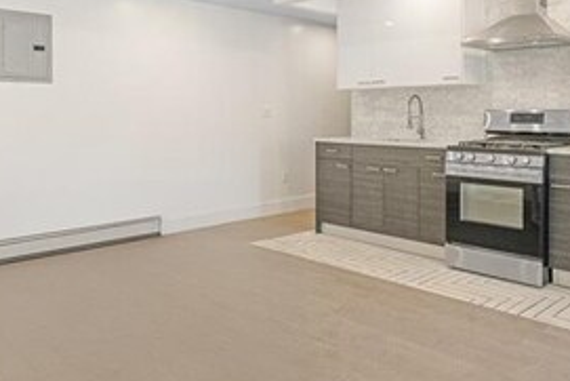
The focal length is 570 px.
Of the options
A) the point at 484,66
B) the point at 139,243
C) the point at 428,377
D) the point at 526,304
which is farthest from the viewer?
the point at 139,243

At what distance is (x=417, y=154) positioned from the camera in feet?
16.1

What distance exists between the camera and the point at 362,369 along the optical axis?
2.87 meters

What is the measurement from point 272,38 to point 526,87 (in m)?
3.46

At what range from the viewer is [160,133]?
20.6 ft

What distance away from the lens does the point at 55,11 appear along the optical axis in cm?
546

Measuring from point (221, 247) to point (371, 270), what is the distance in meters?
1.63

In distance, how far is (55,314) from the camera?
3952mm

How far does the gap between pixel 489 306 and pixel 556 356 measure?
2.63 ft

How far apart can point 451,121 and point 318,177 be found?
1506mm

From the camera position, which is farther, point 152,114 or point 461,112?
point 152,114

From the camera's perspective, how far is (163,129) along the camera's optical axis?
6276mm

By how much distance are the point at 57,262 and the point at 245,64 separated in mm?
2940

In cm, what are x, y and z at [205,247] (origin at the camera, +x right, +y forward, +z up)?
(-69, 565, -50)

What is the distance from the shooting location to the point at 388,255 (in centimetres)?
505

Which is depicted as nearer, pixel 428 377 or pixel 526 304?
pixel 428 377

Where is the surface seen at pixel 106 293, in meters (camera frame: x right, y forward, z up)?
(-1.18, 4.34, -0.68)

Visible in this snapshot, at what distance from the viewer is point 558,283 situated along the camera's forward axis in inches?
154

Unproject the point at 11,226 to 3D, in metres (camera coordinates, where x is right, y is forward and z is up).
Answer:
(-2.27, 5.46, -0.26)

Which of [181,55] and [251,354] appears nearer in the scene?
[251,354]

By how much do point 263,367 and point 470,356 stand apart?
3.41 ft

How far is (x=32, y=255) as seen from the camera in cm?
547

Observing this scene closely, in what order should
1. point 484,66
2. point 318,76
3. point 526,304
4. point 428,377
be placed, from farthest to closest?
point 318,76, point 484,66, point 526,304, point 428,377
